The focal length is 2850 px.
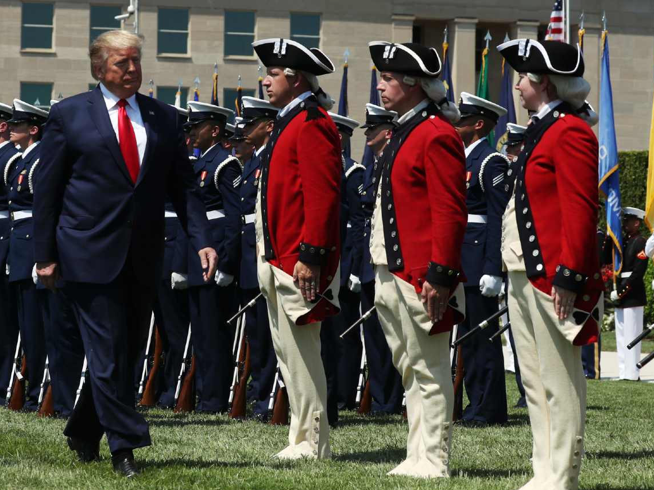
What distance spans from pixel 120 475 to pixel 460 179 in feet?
7.20

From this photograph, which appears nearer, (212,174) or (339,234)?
(339,234)

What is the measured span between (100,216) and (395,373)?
8.72m

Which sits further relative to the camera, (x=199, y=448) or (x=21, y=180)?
(x=21, y=180)

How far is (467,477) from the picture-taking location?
1427 cm

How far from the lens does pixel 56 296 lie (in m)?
19.6

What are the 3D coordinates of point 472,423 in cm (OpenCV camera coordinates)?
(105, 129, 2066)

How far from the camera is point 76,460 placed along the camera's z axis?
14987 millimetres

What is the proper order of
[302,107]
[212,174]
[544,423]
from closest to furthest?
[544,423]
[302,107]
[212,174]

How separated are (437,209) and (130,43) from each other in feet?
6.00

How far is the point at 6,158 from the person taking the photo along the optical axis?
21893mm

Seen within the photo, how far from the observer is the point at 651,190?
30.2 m

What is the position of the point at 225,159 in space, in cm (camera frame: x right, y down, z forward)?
(-79, -66, 2210)

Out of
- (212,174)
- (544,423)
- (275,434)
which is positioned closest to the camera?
(544,423)

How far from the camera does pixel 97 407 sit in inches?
542

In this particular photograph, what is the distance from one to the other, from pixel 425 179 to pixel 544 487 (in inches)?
83.1

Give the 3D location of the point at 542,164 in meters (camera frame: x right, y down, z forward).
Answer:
(0.95, -0.36, 12.65)

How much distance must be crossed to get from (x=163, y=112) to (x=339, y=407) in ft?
28.9

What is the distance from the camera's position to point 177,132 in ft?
48.2

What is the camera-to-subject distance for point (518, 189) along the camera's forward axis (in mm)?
12878

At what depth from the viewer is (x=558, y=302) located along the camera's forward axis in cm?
1228

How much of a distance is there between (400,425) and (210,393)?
223cm
